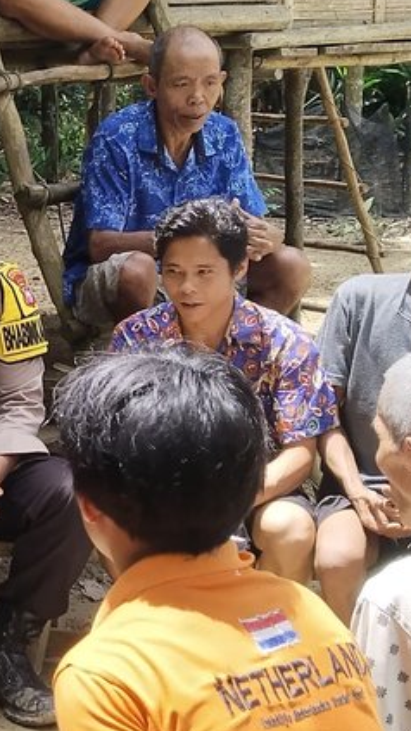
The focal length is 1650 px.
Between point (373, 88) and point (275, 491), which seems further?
point (373, 88)

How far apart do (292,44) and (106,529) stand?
5447 mm

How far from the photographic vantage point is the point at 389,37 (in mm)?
7764

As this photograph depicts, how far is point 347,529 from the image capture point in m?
4.34

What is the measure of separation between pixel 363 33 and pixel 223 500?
19.0 feet

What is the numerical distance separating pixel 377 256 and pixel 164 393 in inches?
326

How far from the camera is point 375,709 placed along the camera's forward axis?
215cm

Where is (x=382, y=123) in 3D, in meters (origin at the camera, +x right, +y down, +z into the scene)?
(1.60, -2.19, 14.89)

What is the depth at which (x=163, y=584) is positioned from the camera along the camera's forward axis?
6.94 feet

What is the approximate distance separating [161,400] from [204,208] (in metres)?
2.25

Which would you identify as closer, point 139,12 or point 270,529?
point 270,529

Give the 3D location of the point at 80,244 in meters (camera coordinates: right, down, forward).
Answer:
(-0.45, -0.43, 5.85)

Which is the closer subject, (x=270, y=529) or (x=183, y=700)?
(x=183, y=700)

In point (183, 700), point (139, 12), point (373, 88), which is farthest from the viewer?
point (373, 88)

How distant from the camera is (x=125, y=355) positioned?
234cm

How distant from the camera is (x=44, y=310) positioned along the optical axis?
10.8 meters

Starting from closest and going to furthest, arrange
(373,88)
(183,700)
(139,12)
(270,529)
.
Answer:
(183,700)
(270,529)
(139,12)
(373,88)

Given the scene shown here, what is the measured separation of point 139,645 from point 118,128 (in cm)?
395

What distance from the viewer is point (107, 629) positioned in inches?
81.5

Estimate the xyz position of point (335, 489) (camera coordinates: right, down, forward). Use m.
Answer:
(0.36, 0.34, 4.59)

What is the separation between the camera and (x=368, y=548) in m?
4.38

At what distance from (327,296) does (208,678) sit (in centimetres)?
939

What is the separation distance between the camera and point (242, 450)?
2180 mm
